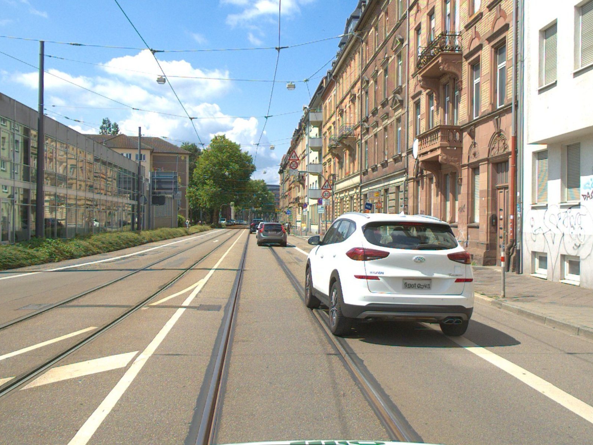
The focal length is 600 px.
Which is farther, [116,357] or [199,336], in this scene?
[199,336]

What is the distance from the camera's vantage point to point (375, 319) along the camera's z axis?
7.18 metres

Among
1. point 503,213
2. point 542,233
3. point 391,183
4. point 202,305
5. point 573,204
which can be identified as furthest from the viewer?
point 391,183

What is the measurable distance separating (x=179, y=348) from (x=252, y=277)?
9.27 metres

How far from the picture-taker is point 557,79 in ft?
46.2

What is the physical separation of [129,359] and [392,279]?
311 centimetres

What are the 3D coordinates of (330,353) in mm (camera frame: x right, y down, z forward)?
(403, 1489, 7129)

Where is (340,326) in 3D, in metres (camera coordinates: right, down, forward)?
(0.58, 1.30, 7.85)

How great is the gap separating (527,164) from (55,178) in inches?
1148

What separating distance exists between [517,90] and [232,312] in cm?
1199

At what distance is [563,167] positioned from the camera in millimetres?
15116

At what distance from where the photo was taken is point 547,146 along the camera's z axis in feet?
52.3

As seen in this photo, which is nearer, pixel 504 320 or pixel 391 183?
pixel 504 320

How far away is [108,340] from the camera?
24.6 feet

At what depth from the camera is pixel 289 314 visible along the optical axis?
9781 mm

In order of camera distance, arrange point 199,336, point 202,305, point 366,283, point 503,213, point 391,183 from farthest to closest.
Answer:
1. point 391,183
2. point 503,213
3. point 202,305
4. point 199,336
5. point 366,283

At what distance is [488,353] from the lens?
7150mm

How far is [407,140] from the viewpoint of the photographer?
99.1 feet

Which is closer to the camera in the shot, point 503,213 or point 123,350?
point 123,350

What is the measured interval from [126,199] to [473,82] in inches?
1682

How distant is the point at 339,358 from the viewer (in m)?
6.89

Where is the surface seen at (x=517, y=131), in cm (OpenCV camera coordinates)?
(661, -261, 1778)

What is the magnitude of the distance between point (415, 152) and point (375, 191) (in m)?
8.28
